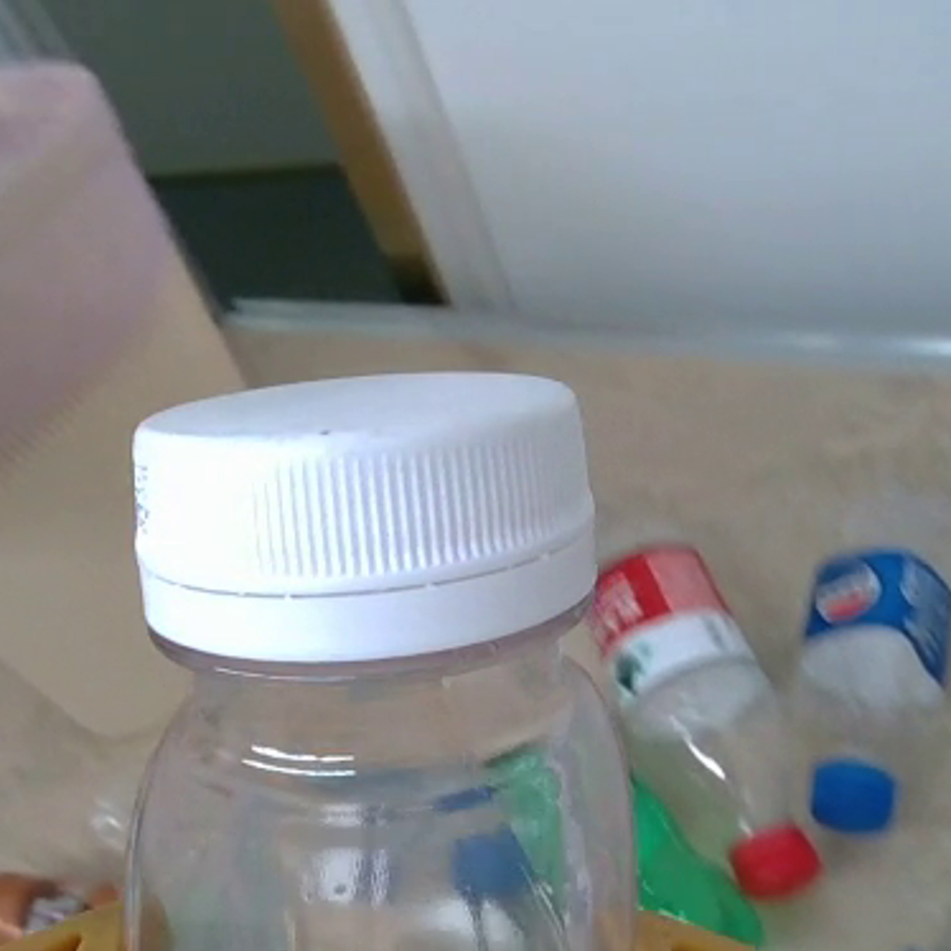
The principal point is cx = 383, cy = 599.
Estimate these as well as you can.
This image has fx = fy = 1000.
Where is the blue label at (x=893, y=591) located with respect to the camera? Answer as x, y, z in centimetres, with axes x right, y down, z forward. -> (20.9, -0.3, 40.8)
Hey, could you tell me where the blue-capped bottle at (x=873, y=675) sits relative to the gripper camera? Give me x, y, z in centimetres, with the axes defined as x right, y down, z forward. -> (19.5, 3.0, 39.6)
